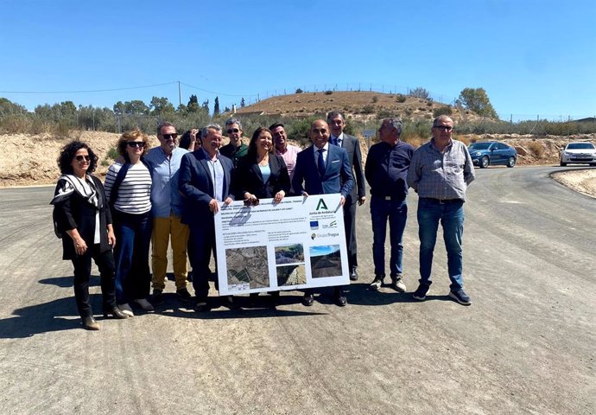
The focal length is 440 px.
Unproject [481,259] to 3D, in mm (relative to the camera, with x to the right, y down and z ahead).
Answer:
(2986, 850, 7152)

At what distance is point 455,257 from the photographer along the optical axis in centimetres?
529

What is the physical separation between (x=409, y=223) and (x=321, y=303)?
17.5 feet

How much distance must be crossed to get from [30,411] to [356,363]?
2468 millimetres

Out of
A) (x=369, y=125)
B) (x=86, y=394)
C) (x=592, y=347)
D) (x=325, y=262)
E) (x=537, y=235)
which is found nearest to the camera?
(x=86, y=394)

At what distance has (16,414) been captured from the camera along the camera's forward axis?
9.96 feet

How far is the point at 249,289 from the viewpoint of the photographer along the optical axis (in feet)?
16.4

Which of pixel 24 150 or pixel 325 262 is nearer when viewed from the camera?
pixel 325 262

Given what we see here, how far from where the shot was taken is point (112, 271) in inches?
184

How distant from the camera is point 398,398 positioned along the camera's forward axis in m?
3.26

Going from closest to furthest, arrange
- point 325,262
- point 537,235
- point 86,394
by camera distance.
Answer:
point 86,394
point 325,262
point 537,235

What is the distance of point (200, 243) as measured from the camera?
16.5ft

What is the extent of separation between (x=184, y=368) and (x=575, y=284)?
17.2ft

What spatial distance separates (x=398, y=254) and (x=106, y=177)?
365 centimetres

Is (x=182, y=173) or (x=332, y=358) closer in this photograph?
(x=332, y=358)

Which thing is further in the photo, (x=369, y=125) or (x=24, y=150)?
(x=369, y=125)

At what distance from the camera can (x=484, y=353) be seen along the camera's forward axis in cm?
398

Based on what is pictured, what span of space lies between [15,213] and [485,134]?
44109 mm

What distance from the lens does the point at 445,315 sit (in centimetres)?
486

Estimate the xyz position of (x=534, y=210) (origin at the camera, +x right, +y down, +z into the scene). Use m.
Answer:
(6.39, 0.08, 11.88)

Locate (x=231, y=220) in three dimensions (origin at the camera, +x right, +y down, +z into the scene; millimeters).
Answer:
(-755, 151, 4961)

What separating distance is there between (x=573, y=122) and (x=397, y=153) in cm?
5707

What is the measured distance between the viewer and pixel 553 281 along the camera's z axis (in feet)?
20.0
